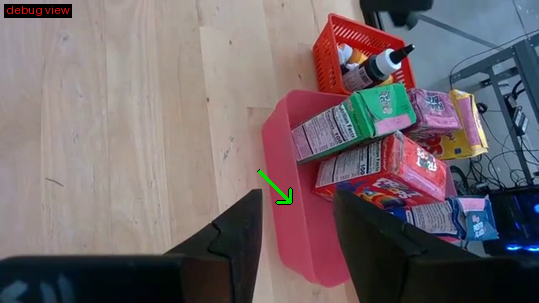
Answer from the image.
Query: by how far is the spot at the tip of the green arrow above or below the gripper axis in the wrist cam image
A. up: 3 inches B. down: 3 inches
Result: B
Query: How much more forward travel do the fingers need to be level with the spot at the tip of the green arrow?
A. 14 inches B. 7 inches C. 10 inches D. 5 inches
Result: D
